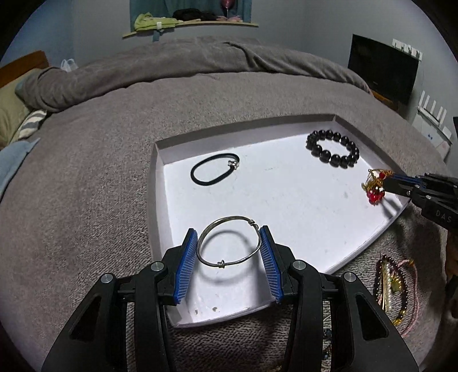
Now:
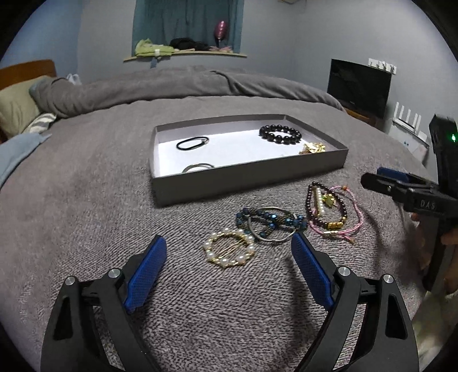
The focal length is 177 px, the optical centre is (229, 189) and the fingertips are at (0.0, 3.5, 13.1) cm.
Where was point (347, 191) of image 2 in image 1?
[413, 267]
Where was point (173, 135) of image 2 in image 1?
[183, 151]
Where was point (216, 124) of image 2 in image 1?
[245, 131]
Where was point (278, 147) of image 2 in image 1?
[336, 174]
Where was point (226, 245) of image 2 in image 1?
out of view
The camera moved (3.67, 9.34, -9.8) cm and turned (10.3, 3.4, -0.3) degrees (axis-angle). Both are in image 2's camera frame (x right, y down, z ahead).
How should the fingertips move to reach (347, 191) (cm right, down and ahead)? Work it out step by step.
Match in image 1: (413, 267)
Lens distortion: too large to triangulate
Depth by eye ≈ 18.9 cm
Right of the camera ≈ 15.2 cm
Down from the camera ≈ 0.2 cm
Offset = (right, down, depth) − fingertips = (15.2, 0.2, 18.9) − (0.0, 3.5, 13.1) = (15.2, -3.3, 5.8) cm
Is that point where the fingertips would close? no
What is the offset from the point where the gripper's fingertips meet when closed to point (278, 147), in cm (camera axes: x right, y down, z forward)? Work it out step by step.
Match in image 1: (336, 174)
Lens distortion: large, but it has little effect on this depth
With the camera's turn undone = (336, 174) rotated by (-10.3, -3.4, 0.3) degrees = (322, 206)
Disparity in y = 206 − 147 = 59 px
Pixels from centre = 206 − 189 = 17 px
Depth = (focal length × move down − pixels from centre × move ahead) / disparity = (177 × 9.34 − 17 × (-9.8)) / 59 = (1653.18 − (-166.6)) / 59 = 1819.78 / 59 = 30.8 cm
Right of the camera ≈ 9.1 cm
Down from the camera ≈ -7.6 cm
Offset = (right, down, depth) − fingertips = (9.1, -7.6, 30.8) − (0.0, 3.5, 13.1) = (9.1, -11.1, 17.7) cm
Is that point where the fingertips would close? no
